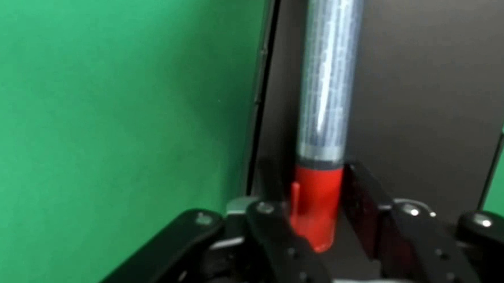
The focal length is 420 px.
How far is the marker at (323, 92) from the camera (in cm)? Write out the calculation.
Actual span: about 1.7 cm
Opposite edges: (301, 90), (350, 95)
Apparent span = sqrt((350 - 301)^2 + (95 - 90)^2) = 49 px
Distance from the camera = focal length * actual span / apparent span = 420 * 1.7 / 49 = 14.6 cm
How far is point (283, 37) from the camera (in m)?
0.152
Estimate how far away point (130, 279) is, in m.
0.095
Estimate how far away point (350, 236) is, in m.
0.177
